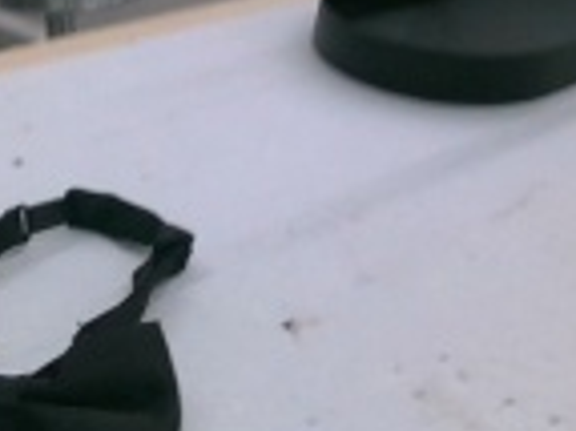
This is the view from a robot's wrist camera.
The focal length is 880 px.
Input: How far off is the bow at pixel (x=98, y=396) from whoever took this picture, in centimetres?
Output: Approx. 25.1 cm.
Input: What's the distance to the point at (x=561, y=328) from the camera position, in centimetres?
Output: Approx. 31.7 cm.
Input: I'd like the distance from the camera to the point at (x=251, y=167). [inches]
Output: Approx. 15.5 in.
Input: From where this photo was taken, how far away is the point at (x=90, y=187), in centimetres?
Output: Approx. 37.0 cm.
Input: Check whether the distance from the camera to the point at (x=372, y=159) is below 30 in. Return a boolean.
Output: True
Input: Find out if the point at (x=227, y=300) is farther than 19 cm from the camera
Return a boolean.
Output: True
